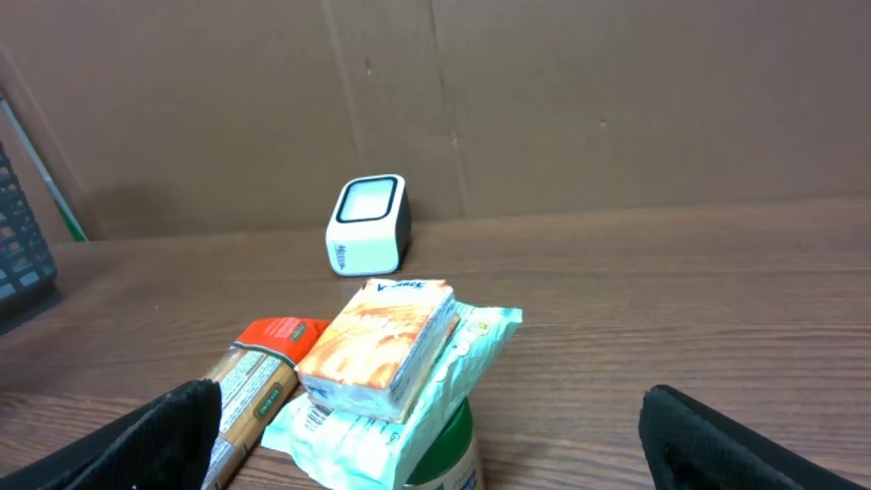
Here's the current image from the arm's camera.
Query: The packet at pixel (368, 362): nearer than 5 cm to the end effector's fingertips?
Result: No.
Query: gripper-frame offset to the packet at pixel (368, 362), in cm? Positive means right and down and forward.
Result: (-2.8, 5.7, 8.3)
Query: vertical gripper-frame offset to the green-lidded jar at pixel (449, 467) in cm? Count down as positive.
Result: 11.8
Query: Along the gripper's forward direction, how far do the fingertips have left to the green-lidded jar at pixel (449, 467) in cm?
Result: 7.8
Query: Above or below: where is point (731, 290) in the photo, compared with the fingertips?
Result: Above.
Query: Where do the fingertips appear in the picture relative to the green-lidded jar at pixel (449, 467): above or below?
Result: Above.
